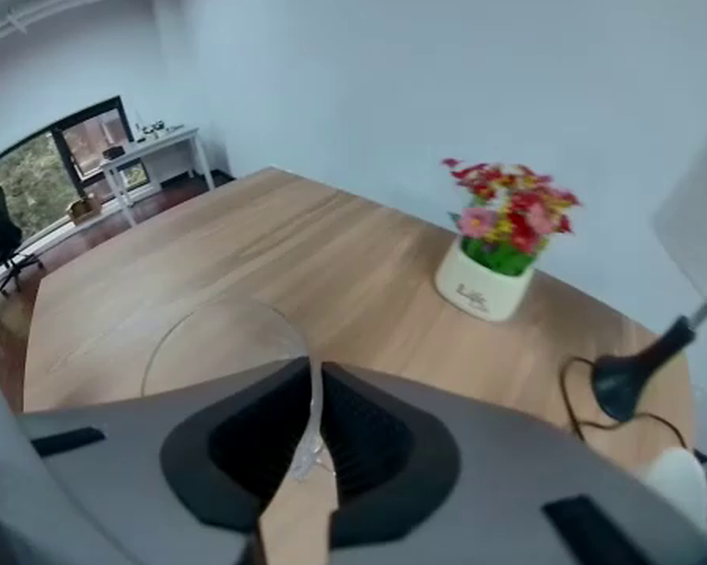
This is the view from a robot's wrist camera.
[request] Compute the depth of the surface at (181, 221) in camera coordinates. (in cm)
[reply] Estimated at 49.2 cm.
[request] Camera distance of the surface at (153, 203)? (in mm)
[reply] The surface at (153, 203) sits about 2228 mm away.
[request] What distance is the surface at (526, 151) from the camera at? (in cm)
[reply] Somewhere near 59.7 cm.
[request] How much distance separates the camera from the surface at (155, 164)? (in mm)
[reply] The camera is 2248 mm from the surface at (155, 164).
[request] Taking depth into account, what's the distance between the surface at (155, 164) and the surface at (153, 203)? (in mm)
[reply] approx 625 mm
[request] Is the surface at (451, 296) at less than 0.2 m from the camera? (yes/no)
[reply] no
